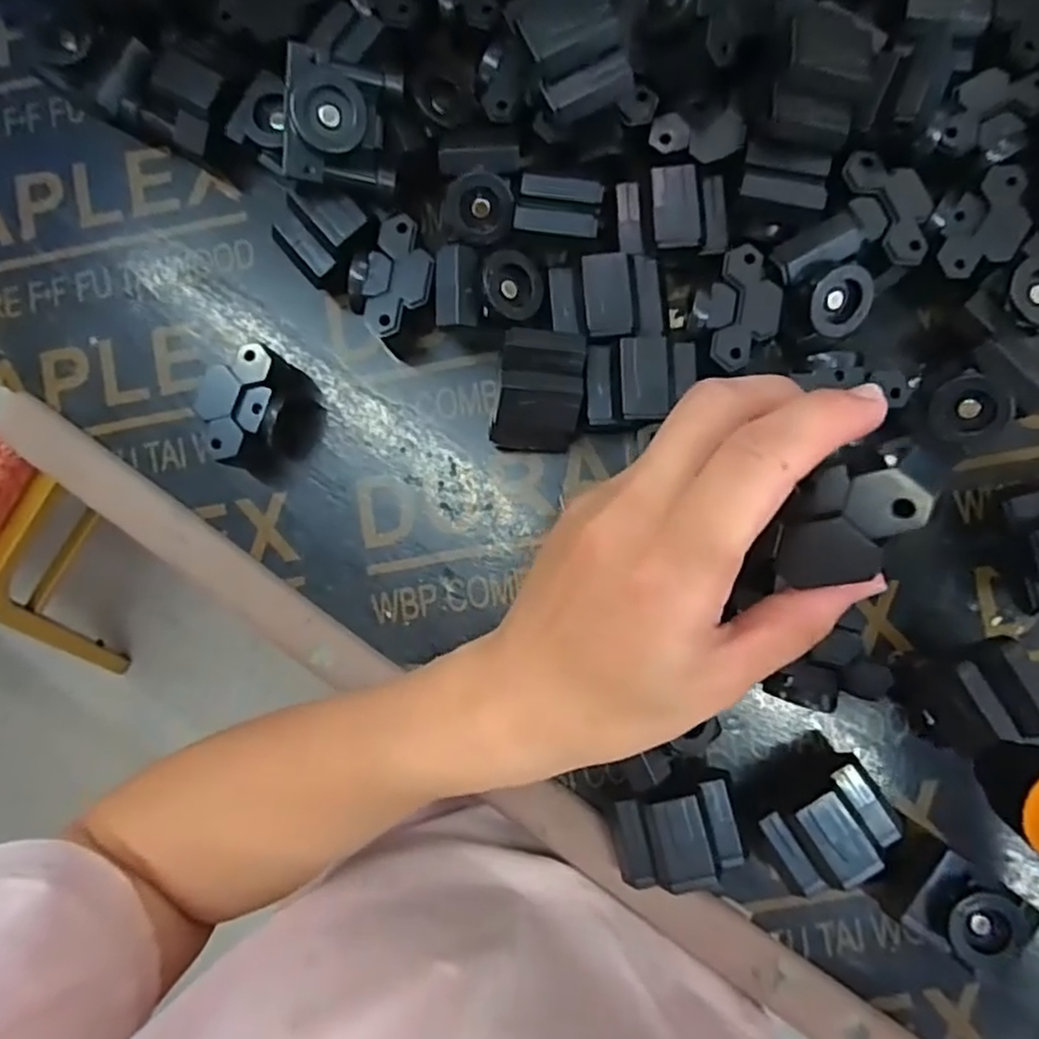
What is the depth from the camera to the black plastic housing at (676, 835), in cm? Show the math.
Edges: (617, 856), (737, 827)
Real size across the line of sight ≈ 5.8 cm
Apparent size = sqrt((737 - 617)^2 + (856 - 827)^2) = 123 px
Focal length ≈ 690 px
Distance from the camera = focal length * real size / apparent size = 690 * 5.8 / 123 = 32.5 cm
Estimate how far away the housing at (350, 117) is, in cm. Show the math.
Edges: (308, 45), (308, 181)
Real size across the line of sight ≈ 6.1 cm
Apparent size = 181 - 45 = 136 px
Distance from the camera = focal length * real size / apparent size = 690 * 6.1 / 136 = 30.9 cm
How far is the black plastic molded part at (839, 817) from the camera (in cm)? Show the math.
Edges: (796, 764), (878, 875)
Real size across the line of sight ≈ 6.4 cm
Apparent size = sqrt((878 - 796)^2 + (875 - 764)^2) = 138 px
Distance from the camera = focal length * real size / apparent size = 690 * 6.4 / 138 = 32.0 cm
